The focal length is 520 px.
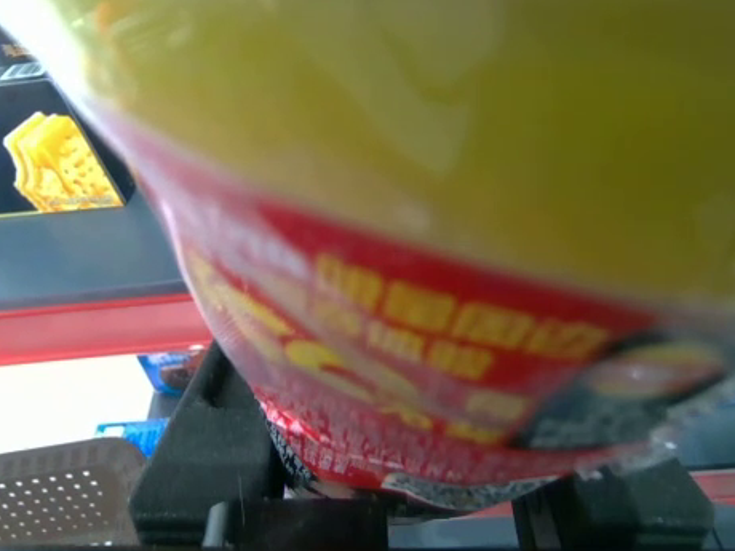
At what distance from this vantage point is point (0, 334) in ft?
1.104

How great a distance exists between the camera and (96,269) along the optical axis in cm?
34.0

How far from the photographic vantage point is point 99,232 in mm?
360

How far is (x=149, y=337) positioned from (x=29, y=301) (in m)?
0.081

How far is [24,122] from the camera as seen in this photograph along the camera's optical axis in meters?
0.323

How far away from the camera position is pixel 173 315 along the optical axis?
0.330 metres

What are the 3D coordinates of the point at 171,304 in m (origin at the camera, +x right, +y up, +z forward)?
(-0.124, -0.018, 0.325)

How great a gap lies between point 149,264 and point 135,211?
0.187ft

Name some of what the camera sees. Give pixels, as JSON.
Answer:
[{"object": "held noodle cup", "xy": [472, 224]}]

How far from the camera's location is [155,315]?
1.083 feet

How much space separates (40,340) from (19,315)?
2.3cm

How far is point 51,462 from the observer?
0.310 metres

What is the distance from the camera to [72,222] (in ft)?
1.212

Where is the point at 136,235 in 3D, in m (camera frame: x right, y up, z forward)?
(-0.160, 0.028, 0.355)
